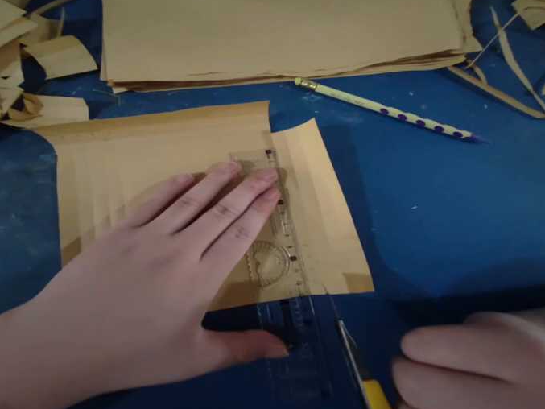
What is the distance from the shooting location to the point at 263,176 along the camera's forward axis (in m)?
0.172

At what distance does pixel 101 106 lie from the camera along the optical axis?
0.182m

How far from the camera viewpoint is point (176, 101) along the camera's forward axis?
18.6 centimetres

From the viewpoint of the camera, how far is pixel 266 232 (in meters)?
0.179

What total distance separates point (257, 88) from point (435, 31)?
150 millimetres

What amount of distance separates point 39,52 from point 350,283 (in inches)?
12.50

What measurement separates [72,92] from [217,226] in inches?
7.14

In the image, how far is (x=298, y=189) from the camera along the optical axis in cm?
18.2

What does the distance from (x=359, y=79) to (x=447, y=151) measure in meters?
0.103

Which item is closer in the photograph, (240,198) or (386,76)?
(240,198)

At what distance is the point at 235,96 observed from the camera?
0.189 metres

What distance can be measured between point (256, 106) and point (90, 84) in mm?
139

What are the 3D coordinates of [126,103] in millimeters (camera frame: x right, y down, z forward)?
(-113, -103, 184)

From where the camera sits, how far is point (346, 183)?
0.186 meters

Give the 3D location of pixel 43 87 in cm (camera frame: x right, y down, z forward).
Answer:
(-17.9, -12.1, 18.2)

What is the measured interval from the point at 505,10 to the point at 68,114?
396 millimetres

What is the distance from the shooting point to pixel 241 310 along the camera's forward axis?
0.176m

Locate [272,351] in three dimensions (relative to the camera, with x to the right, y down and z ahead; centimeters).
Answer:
(0.0, 10.9, 16.2)

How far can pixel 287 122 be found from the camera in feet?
0.618

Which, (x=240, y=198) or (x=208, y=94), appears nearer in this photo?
(x=240, y=198)

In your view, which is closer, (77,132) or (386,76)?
(77,132)
